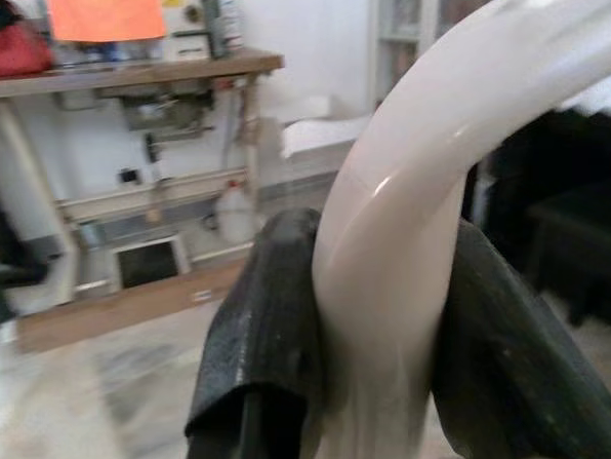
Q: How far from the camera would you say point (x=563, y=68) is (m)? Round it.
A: 0.06 metres
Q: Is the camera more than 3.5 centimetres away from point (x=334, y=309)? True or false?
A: true
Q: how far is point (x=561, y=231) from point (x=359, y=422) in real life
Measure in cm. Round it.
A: 100 centimetres
